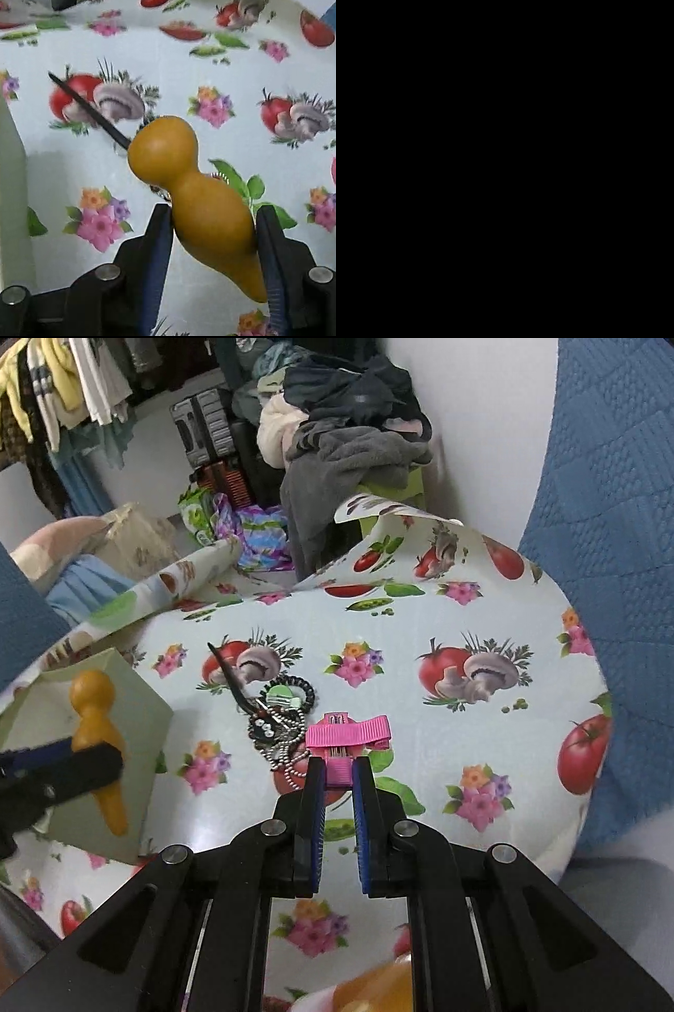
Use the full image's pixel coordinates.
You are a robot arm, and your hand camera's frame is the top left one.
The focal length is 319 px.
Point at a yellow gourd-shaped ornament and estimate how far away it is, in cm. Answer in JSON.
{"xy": [202, 200], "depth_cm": 11.2}
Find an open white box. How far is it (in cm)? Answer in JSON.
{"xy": [10, 164], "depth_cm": 18.2}
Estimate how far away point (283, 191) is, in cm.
33.9
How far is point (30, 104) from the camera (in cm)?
27.9
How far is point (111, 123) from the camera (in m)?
0.299
